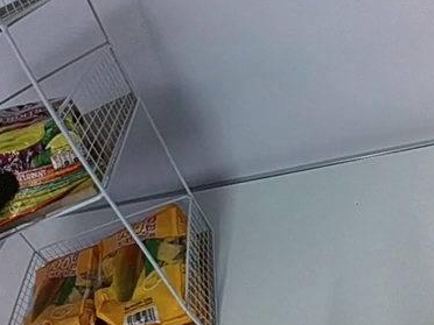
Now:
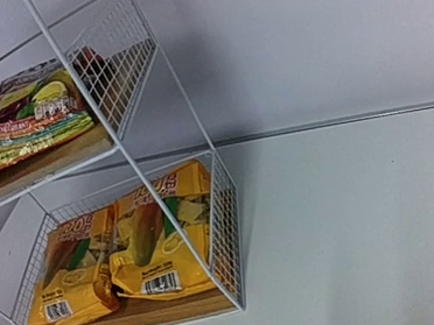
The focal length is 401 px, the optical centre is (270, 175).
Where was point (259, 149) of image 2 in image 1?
[234, 194]
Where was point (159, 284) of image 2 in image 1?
[140, 318]
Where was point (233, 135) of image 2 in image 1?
[210, 181]
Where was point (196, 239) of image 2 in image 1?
[173, 277]
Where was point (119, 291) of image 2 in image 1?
[103, 324]
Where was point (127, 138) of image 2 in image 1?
[111, 185]
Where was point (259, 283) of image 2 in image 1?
[232, 318]
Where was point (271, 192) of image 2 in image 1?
[244, 234]
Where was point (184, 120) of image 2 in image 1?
[165, 166]
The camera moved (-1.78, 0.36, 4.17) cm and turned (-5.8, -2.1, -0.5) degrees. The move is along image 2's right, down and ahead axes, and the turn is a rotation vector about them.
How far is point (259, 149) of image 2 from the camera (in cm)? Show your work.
Match in image 1: (234, 194)
Lens distortion: small
With the camera's turn undone = (234, 194) rotated by (5.8, 2.1, 0.5) degrees = (249, 153)
Disparity in x = 249 − 259 = -10 px
Pixels from centre = 249 − 270 = -21 px
Depth = (focal length × move right − pixels from centre × move ahead) / disparity = (401 × (-1.78) − (-21) × 4.17) / (-10) = (-713.78 − (-87.57)) / (-10) = -626.21 / (-10) = 62.6 cm
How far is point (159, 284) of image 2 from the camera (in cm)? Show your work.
Match in image 1: (140, 318)
Lens distortion: too large to triangulate
Depth by eye ≈ 41.7 cm
